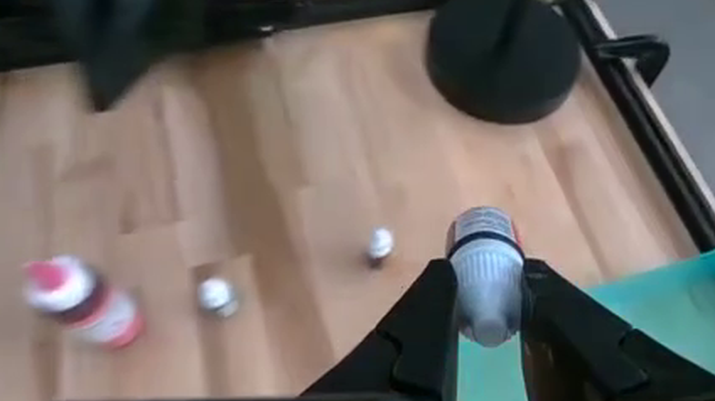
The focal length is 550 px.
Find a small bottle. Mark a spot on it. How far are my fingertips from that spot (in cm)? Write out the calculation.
Where the fingertips would meet: at (489, 281), depth ≈ 10.9 cm
Small bottle: at (71, 295), depth ≈ 30.2 cm
Forward = object depth − fingertip depth = 30.2 − 10.9 = 19.3 cm
Right of the fingertips ≈ -21.5 cm
Down from the fingertips ≈ 4.1 cm
Distance = √(forward² + right² + down²) = √(19.3² + (-21.5)² + 4.1²) = 29.2 cm
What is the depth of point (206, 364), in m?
0.38
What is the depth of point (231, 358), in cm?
38.1
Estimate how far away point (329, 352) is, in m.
0.39
